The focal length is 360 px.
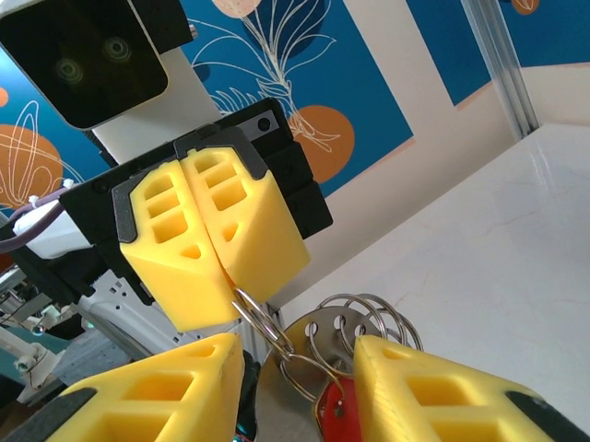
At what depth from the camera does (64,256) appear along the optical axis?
43.1cm

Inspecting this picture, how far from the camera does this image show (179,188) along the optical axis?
117mm

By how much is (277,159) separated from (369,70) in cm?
64.7

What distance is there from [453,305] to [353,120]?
1.365ft

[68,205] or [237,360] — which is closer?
[237,360]

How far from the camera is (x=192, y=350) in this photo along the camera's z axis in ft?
0.266

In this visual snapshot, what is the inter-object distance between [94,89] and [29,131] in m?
0.679

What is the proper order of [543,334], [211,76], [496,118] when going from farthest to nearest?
[496,118] > [211,76] > [543,334]

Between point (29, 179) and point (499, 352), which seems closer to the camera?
point (499, 352)

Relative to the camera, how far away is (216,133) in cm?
13.9

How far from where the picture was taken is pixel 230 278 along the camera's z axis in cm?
9.0

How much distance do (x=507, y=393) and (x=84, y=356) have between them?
937mm

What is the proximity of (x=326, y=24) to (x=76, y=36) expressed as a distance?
2.187ft

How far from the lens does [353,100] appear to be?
2.438ft

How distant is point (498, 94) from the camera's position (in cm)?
79.7

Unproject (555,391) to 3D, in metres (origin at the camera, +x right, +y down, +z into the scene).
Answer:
(0.276, 0.180, 0.378)

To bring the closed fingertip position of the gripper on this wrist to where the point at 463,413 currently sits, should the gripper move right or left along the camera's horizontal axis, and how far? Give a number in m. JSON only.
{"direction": "right", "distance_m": 0.026}

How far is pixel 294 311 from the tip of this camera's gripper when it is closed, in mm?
690

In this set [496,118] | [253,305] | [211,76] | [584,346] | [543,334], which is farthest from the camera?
[496,118]

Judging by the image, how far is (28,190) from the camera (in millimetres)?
687

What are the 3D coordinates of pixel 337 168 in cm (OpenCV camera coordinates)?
(9.6, -11.4, 78.2)

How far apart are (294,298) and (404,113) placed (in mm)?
467

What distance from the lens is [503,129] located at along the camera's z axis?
0.831m

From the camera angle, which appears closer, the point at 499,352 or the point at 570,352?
the point at 570,352

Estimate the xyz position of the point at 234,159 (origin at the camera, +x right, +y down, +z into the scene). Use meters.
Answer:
(-0.020, -0.020, 0.121)

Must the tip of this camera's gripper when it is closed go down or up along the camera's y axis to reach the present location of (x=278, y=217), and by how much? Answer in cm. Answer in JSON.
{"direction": "up", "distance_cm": 3.5}

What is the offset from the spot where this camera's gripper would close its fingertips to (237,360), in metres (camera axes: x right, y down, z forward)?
(-0.016, 0.003, 0.000)
